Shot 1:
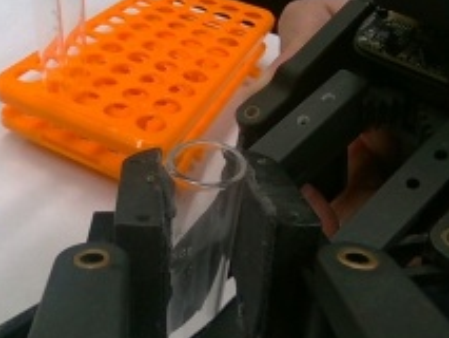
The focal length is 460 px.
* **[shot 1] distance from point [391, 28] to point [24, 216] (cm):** 21.0
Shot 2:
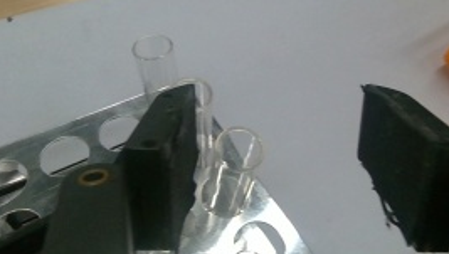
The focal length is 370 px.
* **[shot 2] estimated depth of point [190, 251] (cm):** 12.7
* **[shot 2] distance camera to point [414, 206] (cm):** 7.6
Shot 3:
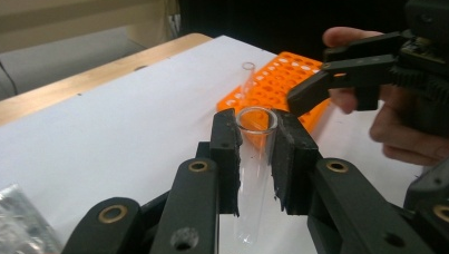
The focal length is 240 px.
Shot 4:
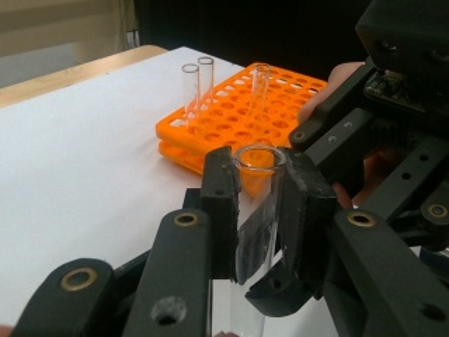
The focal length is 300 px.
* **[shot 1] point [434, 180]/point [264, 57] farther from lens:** point [264, 57]
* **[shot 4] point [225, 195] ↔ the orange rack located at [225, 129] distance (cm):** 24.5
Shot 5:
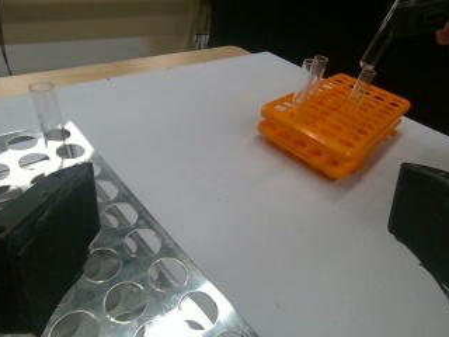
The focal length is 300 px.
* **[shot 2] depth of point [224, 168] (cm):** 14.8
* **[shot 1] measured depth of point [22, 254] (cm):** 23.3
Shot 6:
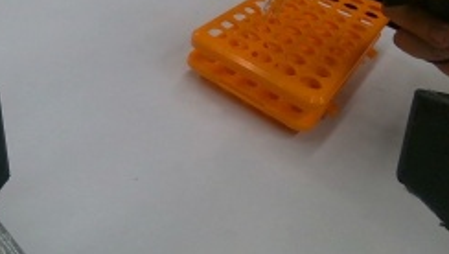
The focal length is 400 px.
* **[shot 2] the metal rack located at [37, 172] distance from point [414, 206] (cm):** 12.9
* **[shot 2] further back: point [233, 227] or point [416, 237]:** point [233, 227]
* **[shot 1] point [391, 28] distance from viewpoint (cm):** 14.1
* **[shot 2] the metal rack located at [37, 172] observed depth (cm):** 14.2
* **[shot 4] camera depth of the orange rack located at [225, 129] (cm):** 32.0
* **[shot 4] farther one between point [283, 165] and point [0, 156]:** point [0, 156]
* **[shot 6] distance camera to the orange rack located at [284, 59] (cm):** 34.5
